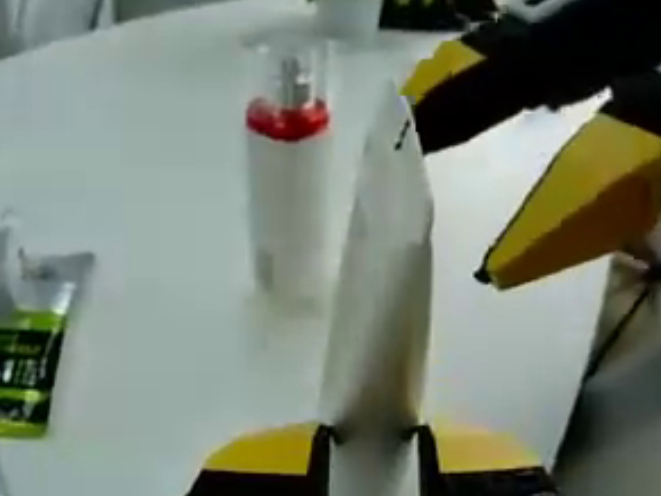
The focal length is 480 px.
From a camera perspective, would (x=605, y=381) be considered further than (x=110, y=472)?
Yes

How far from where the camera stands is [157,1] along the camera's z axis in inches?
108.37

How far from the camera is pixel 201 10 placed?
1183mm

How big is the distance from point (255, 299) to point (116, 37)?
920mm

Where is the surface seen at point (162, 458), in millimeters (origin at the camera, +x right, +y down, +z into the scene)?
(-86, 107, 217)

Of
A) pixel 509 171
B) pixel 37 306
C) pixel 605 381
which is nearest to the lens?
pixel 605 381

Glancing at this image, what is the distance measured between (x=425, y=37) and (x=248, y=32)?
39.3 centimetres

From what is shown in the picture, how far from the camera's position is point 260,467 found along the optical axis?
0.090 meters

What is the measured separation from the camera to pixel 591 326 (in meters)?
0.298

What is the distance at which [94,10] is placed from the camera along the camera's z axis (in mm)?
1167

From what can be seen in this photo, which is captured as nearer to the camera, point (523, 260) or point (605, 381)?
point (523, 260)

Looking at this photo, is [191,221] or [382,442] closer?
[382,442]

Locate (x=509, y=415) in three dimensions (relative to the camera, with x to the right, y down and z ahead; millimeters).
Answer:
(99, 94, 244)

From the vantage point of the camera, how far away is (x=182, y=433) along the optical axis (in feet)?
0.759

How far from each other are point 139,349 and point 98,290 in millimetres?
68

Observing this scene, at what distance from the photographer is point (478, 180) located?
17.95 inches

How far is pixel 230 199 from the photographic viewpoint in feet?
1.345

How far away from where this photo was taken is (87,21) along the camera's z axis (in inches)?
45.63

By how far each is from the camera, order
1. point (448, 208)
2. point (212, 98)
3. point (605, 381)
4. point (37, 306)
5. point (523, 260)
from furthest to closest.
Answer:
point (212, 98) → point (448, 208) → point (37, 306) → point (605, 381) → point (523, 260)

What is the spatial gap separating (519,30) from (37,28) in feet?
3.929

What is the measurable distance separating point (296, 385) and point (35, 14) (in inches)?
43.97

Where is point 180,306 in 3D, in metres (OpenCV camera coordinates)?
(-0.098, 0.039, 0.305)

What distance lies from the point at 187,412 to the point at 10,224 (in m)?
0.214
